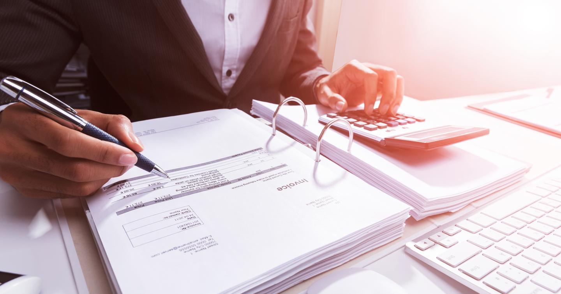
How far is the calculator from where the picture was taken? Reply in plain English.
About 437 millimetres.
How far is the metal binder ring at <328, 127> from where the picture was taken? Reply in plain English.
About 357 millimetres.
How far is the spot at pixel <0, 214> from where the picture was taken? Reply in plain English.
About 287 millimetres.
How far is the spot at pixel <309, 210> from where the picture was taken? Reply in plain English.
About 285 millimetres.
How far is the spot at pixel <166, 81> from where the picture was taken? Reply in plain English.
About 599 millimetres.
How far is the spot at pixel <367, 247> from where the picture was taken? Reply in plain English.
About 282 millimetres.
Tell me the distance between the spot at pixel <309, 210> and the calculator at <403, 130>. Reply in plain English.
About 211 millimetres apart.
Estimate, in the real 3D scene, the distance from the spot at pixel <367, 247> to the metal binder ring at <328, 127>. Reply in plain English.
The distance is about 126 millimetres.
